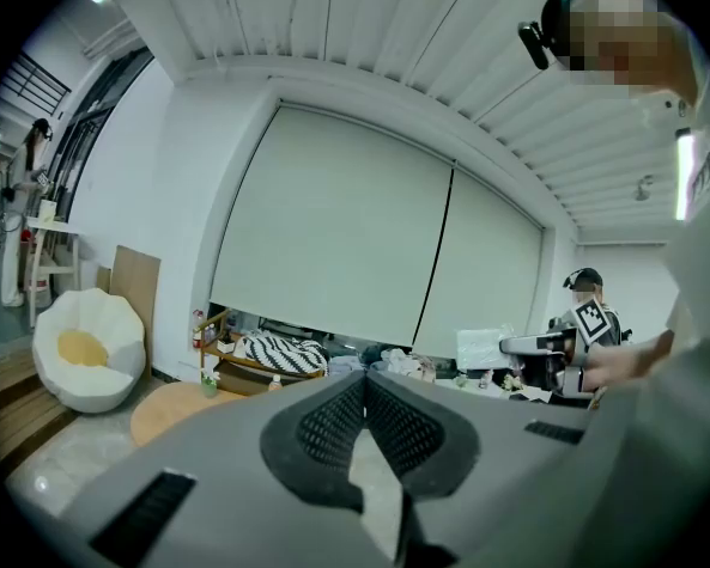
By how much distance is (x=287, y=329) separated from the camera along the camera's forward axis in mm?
1861

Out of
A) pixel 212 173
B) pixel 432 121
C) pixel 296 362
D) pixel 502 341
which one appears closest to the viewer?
pixel 502 341

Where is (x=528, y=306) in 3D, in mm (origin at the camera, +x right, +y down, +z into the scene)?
(2315, 309, 1809)

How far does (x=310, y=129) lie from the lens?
1261 millimetres

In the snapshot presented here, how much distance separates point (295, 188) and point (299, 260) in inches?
22.49

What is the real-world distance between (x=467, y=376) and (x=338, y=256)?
6.300 feet

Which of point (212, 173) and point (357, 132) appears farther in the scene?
point (357, 132)

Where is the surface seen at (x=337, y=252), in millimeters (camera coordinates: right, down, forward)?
(-140, -241, 1379)

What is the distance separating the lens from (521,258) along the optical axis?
68.07 inches

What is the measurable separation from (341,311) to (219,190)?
1.280 m

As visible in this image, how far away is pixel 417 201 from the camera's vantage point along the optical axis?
4.758 feet

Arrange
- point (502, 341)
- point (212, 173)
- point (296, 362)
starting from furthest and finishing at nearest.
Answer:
1. point (212, 173)
2. point (296, 362)
3. point (502, 341)

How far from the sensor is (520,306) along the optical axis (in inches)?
69.76

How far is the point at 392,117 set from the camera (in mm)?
1218

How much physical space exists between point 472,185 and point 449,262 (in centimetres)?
90.5

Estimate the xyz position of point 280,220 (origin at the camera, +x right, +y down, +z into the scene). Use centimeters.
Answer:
(-57.0, -48.3, 129.5)

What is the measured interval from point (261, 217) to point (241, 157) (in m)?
0.514

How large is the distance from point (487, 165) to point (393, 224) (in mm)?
1237

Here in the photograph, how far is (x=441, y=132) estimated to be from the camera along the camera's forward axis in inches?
47.73

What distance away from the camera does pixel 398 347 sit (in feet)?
5.204

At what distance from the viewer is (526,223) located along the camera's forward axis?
1.722 metres

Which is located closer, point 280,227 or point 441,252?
point 280,227

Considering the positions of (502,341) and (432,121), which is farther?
(432,121)
